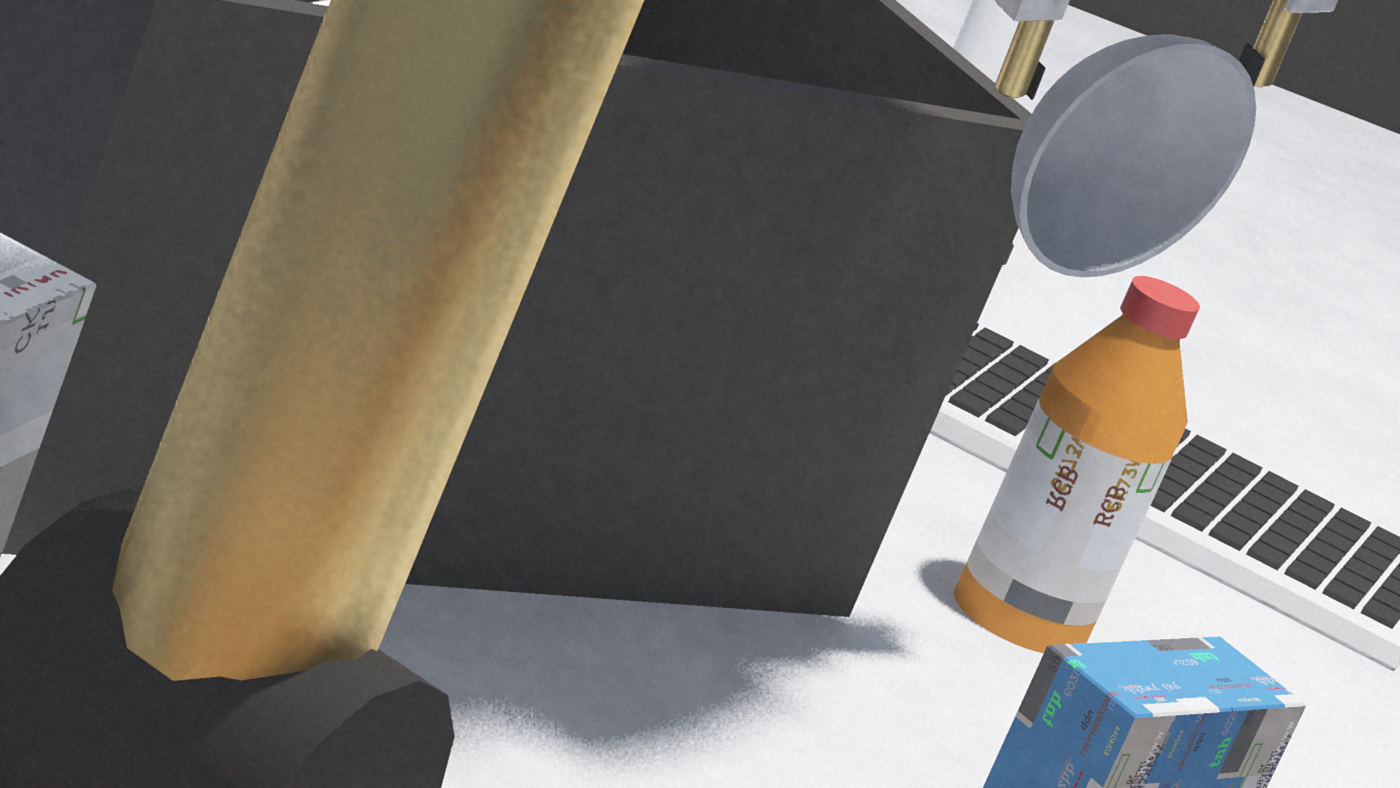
<question>From where the camera stands, is the spot at (169, 447) or the bowl located at (1130, 152) closer?</question>
<answer>The spot at (169, 447) sits closer.</answer>
<question>From where the camera stands, is the spot at (1338, 98) or the spot at (612, 337) closer?</question>
<answer>The spot at (612, 337) sits closer.</answer>
<question>At what distance from the camera does the spot at (467, 611) appear?</question>
<answer>1.68 m.</answer>
